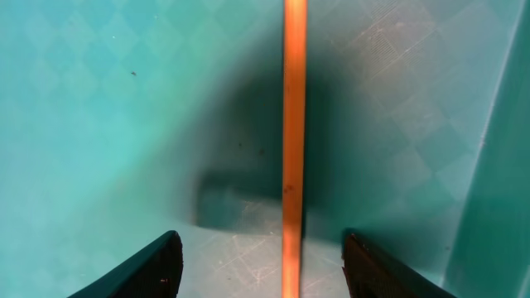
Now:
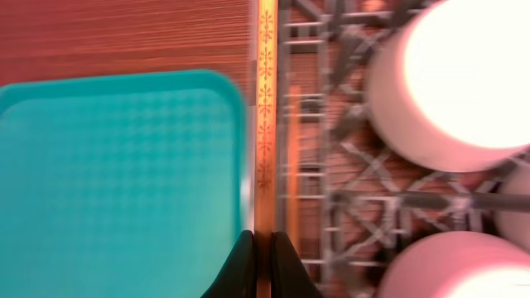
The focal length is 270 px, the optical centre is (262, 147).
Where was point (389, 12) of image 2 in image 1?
out of view
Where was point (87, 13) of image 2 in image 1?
out of view
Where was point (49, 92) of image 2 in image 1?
out of view
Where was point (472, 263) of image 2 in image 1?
out of view
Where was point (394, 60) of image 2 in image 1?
out of view
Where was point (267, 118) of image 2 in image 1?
moved
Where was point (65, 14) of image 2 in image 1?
out of view
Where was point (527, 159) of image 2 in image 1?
out of view
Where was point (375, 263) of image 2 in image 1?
out of view
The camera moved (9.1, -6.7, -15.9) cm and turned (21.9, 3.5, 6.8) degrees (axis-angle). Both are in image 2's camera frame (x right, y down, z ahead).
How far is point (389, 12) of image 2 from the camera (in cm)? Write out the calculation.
Match in image 1: out of view, so can't triangulate
Estimated depth ≈ 24.2 cm
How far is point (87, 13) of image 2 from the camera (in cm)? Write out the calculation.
Match in image 1: out of view, so can't triangulate
Estimated depth ≈ 31.3 cm
